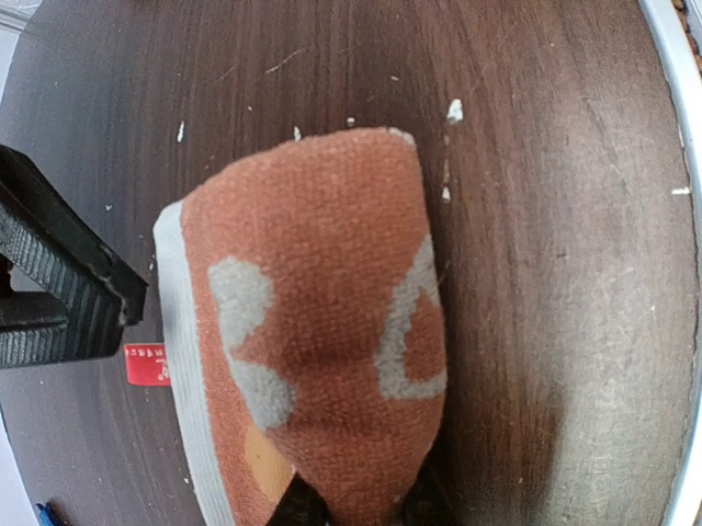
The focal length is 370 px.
The range from the camera to the point at column 339, row 216 is 67 millimeters.
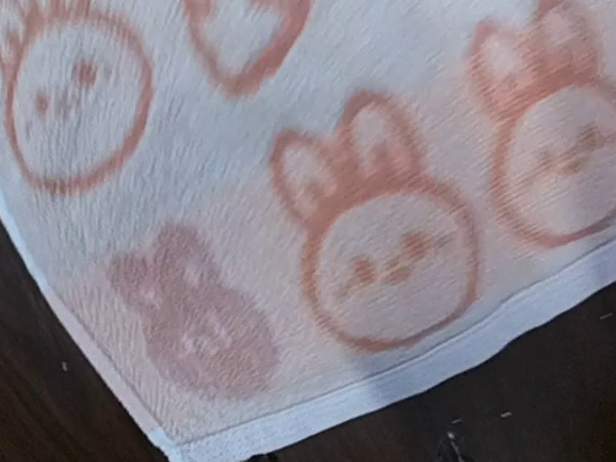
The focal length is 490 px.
The range from the camera to the point at column 423, row 212 is 129 millimeters.
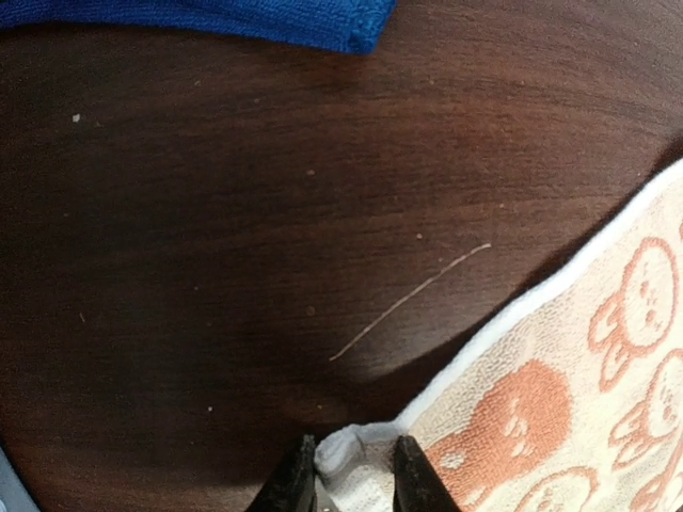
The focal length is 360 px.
The range from the camera to the point at column 542, row 120 is 96 millimeters.
